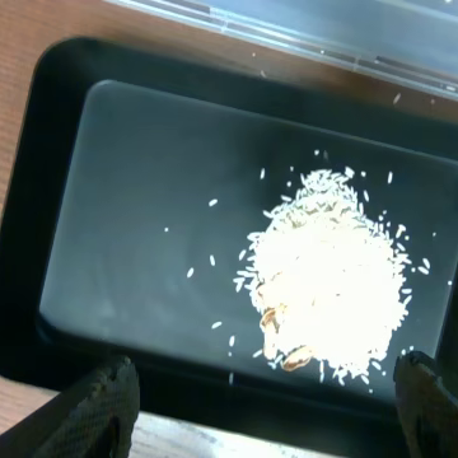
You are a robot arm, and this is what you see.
Which is the closer one to the gripper tips, the rice scraps at (336, 275) or the black tub at (19, 255)?
the rice scraps

